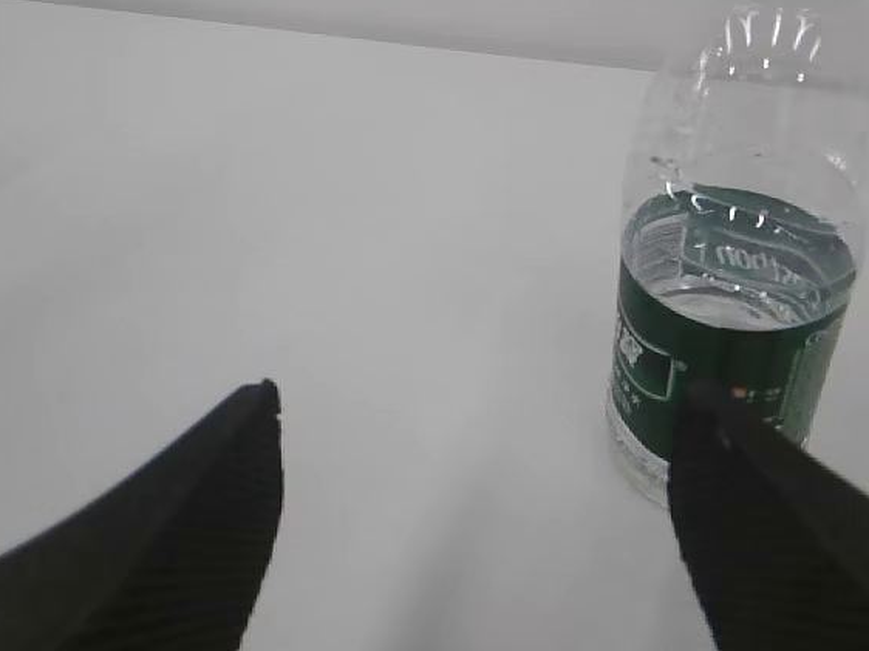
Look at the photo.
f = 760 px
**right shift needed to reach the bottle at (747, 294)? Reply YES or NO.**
YES.

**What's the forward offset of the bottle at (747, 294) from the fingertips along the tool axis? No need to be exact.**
6 cm.

